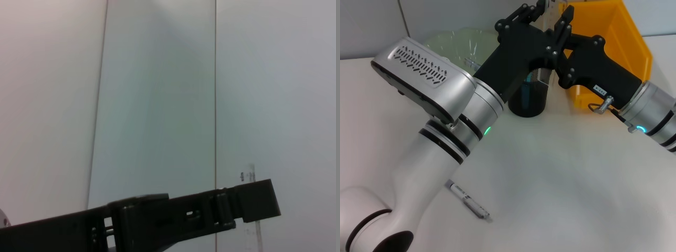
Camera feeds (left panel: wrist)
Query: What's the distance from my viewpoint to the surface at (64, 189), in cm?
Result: about 79.4 cm
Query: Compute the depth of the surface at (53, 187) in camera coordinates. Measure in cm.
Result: about 77.8 cm
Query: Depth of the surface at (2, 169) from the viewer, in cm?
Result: about 71.0 cm
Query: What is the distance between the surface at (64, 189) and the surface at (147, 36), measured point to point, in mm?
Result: about 437 mm
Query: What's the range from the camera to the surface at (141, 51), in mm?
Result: about 807 mm
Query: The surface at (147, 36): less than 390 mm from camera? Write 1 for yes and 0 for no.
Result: 0
